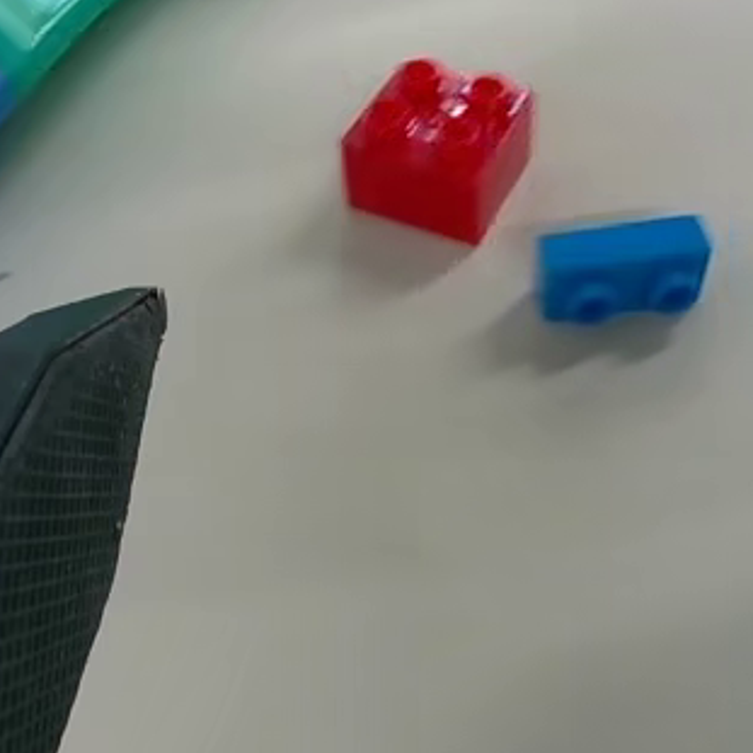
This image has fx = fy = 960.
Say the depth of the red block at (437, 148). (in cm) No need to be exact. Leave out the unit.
20
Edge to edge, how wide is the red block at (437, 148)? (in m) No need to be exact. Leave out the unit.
0.04
